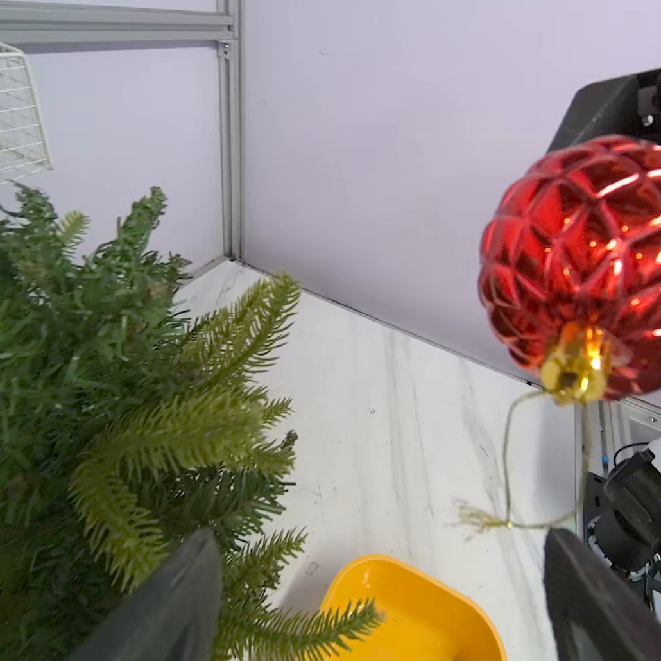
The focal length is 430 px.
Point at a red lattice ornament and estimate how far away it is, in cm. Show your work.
Position in the image: (605, 234)
Endpoints: (585, 400), (627, 137)
Span in pixels = √((627 - 585)² + (400 - 137)²) = 266 px
Real span ≈ 5.5 cm
Depth = focal length × real span / span in pixels = 430 × 5.5 / 266 = 8.9 cm
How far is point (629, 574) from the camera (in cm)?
50.7
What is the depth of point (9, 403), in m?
0.147
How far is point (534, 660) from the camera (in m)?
0.433
